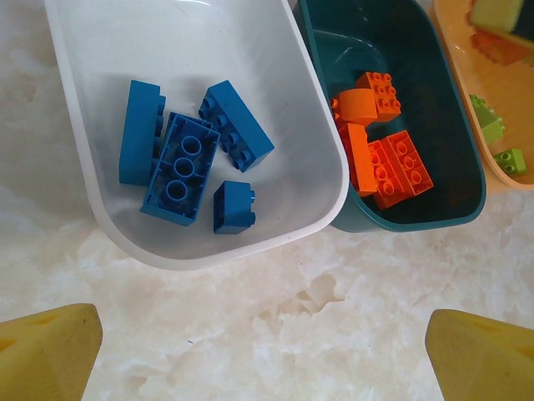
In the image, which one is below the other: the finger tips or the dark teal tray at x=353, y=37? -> the finger tips
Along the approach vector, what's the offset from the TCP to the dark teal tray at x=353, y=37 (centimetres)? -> 34
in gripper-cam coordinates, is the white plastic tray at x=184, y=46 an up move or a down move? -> up
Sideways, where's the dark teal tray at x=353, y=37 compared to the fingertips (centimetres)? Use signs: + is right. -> 10
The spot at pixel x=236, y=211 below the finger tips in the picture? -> no
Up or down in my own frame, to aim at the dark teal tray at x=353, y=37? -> up
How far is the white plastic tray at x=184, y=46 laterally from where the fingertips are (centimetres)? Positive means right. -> -7
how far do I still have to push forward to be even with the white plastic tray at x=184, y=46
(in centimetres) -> 24
